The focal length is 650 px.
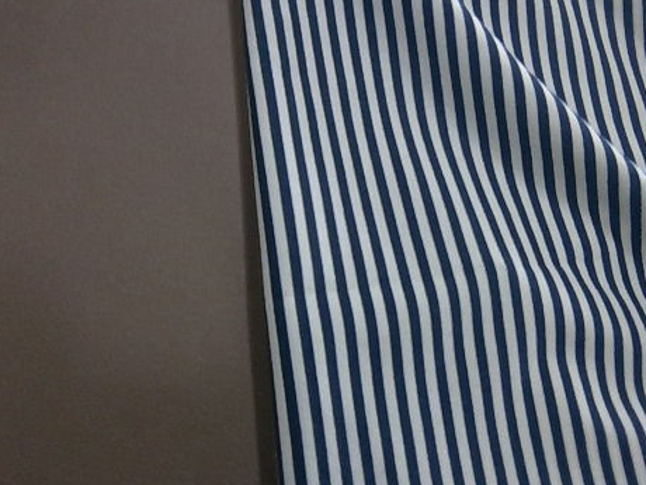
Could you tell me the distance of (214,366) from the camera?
18.2 cm

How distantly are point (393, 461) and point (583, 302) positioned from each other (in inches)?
3.13

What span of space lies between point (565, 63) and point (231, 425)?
0.541 ft

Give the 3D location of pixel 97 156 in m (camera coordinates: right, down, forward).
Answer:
(-0.065, -0.025, 0.186)

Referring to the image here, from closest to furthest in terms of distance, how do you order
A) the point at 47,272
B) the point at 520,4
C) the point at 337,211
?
1. the point at 47,272
2. the point at 337,211
3. the point at 520,4

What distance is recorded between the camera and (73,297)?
17.7 cm

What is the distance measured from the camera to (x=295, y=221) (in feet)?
0.635

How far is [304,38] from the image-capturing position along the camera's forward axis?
0.676ft

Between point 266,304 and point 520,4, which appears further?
point 520,4

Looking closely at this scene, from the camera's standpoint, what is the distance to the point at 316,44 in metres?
0.207

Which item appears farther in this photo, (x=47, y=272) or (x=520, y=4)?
(x=520, y=4)

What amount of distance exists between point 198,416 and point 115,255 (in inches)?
1.97

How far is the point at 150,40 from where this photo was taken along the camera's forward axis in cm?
19.8

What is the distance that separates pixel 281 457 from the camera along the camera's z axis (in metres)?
0.181

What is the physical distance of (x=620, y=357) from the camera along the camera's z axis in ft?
0.692

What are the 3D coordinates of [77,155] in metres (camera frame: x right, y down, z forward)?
(-0.070, -0.025, 0.185)

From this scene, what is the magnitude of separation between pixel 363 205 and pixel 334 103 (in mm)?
34

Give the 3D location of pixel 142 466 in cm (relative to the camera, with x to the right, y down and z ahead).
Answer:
(-4.7, 5.9, 17.3)

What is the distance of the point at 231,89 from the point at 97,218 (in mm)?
56

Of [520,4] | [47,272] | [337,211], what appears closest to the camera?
[47,272]

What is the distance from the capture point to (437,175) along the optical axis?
0.684 ft

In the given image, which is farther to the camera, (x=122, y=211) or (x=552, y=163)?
(x=552, y=163)

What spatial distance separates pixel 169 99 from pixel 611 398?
165 mm
